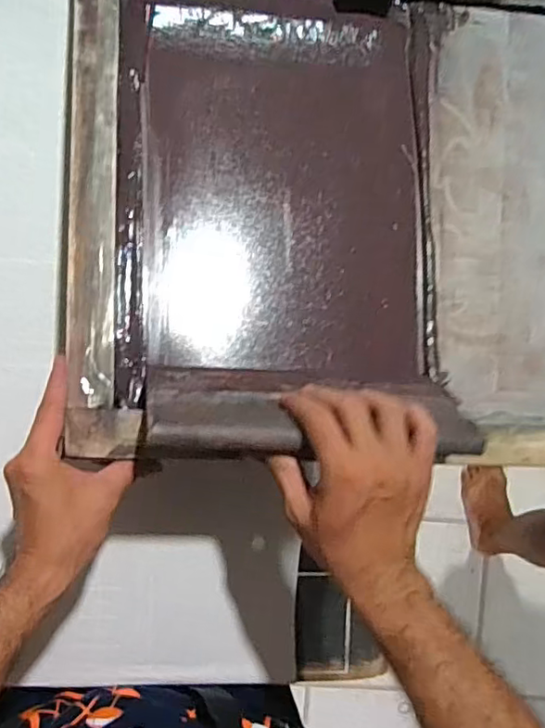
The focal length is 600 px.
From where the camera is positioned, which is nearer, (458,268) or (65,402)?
(65,402)

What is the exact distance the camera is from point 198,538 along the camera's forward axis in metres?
0.573

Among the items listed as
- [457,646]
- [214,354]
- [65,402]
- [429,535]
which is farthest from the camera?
[429,535]

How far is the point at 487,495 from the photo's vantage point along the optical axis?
1416mm

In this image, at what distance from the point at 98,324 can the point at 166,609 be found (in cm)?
29.1

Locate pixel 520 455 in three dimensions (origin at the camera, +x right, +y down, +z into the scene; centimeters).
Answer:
(20.2, 8.0, 52.2)

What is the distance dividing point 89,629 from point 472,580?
112.5 centimetres

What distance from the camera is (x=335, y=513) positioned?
0.394 m

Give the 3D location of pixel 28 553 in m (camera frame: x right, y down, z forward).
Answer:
(-0.168, 0.130, 0.378)

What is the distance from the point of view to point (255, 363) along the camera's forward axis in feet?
1.722

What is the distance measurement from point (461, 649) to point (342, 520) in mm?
109

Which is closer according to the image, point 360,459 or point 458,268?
point 360,459

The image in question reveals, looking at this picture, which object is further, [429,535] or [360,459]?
[429,535]

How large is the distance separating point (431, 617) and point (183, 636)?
273 mm

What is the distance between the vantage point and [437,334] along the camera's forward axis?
0.562 meters

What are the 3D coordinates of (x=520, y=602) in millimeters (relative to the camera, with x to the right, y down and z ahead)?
(587, 579, 1460)

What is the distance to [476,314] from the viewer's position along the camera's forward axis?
1.899 feet

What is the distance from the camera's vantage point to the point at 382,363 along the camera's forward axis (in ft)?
1.808

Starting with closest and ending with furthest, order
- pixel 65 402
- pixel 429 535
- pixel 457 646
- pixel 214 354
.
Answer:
pixel 457 646 → pixel 65 402 → pixel 214 354 → pixel 429 535

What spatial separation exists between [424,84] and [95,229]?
13.27 inches

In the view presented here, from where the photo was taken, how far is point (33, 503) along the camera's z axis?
38.5 centimetres

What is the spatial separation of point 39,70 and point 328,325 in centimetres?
35.8

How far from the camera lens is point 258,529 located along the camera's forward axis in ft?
1.907
